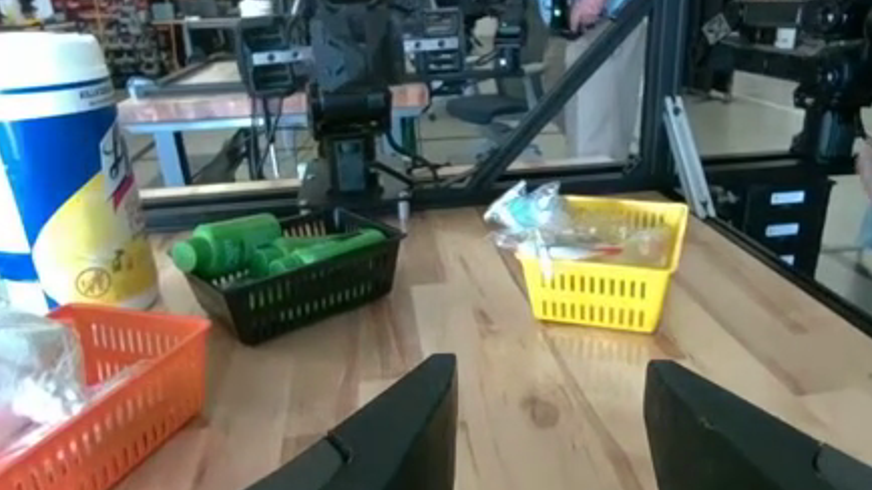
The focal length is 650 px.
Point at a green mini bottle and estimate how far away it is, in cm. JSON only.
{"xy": [211, 256], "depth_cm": 46.9}
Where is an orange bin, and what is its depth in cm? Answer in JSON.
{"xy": [51, 480], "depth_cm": 29.9}
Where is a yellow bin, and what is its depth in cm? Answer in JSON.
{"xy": [595, 292], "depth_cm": 46.4}
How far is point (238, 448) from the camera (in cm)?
36.8
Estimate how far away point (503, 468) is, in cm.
34.8
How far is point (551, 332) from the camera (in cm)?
48.1
